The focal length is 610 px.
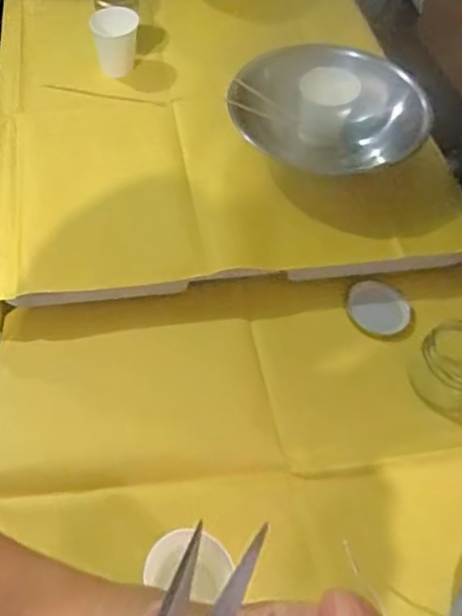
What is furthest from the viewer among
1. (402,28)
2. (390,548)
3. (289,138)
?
(402,28)

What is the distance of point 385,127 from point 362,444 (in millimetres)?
366

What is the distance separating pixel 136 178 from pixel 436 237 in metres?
0.367

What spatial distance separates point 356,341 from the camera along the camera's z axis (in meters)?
0.767

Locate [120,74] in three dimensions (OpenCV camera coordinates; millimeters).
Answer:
(-170, -367, 894)

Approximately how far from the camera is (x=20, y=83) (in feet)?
2.767

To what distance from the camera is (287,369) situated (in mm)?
742

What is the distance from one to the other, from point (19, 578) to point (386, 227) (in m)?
0.603

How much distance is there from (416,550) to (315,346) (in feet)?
0.692

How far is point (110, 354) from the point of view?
72.3cm

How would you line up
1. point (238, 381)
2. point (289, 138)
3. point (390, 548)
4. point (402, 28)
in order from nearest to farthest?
point (390, 548), point (238, 381), point (289, 138), point (402, 28)

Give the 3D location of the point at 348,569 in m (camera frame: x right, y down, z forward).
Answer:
(0.094, 0.222, 0.643)

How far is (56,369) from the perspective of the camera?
70.9cm

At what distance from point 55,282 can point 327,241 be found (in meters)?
0.324

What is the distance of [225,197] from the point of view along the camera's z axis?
756 millimetres

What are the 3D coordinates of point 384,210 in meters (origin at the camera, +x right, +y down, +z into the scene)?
(0.174, -0.122, 0.759)

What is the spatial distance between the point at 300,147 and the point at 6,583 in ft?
2.203

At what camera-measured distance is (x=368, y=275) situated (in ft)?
2.604

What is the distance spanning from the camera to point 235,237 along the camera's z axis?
2.413 ft

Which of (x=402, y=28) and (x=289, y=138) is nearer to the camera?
(x=289, y=138)

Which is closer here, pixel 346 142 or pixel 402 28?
pixel 346 142

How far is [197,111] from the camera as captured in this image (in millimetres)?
845
